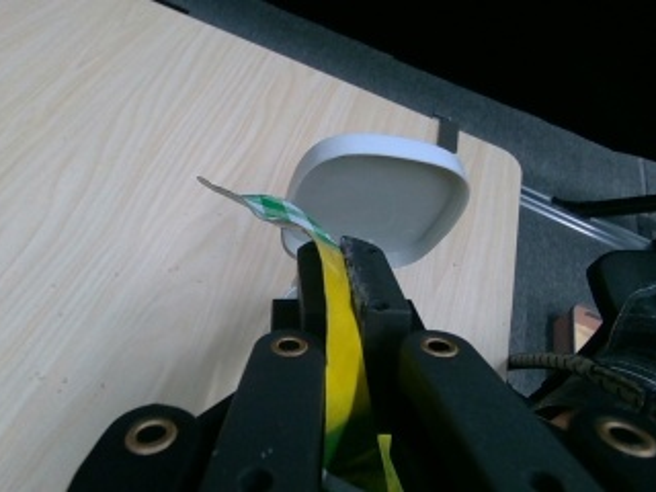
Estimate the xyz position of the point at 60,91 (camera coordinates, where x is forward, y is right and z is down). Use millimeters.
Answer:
(365, -231, -134)

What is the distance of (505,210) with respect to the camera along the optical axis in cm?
43.5

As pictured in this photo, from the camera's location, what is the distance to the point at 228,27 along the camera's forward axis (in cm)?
146.4

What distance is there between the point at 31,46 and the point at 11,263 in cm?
22.8

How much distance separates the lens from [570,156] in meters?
1.627

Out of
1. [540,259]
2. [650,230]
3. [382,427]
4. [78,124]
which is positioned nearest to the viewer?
[382,427]

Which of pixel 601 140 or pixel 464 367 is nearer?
pixel 464 367

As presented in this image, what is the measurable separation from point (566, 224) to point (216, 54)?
4.297 ft

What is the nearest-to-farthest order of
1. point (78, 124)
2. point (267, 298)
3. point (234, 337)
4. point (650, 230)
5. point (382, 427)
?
point (382, 427) → point (234, 337) → point (267, 298) → point (78, 124) → point (650, 230)

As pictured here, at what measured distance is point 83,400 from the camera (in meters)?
0.250

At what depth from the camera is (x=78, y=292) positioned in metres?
0.282

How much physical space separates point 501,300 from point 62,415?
32.8cm

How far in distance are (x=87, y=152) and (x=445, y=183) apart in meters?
0.290

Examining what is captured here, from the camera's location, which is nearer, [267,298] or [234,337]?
[234,337]

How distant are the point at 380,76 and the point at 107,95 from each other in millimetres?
1314

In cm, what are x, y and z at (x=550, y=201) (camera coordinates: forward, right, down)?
(144.3, 69.5, -13.8)

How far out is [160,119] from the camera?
0.378m

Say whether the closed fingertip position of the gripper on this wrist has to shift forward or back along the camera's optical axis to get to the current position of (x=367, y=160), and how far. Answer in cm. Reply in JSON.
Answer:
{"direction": "forward", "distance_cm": 6.3}

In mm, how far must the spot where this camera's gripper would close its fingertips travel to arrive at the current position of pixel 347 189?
84

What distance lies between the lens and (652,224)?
1.530 meters

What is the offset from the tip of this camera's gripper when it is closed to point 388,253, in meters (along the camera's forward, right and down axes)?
(0.114, 0.028, -0.003)

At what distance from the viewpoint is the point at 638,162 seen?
5.657ft

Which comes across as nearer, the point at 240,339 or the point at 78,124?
the point at 240,339

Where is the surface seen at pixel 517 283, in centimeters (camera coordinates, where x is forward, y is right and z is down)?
(125.6, 51.7, 10.4)

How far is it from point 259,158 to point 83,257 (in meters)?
0.165

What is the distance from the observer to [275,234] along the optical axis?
348 mm

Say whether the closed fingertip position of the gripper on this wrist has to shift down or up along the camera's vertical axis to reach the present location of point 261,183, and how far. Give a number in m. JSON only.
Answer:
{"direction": "up", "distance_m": 0.059}
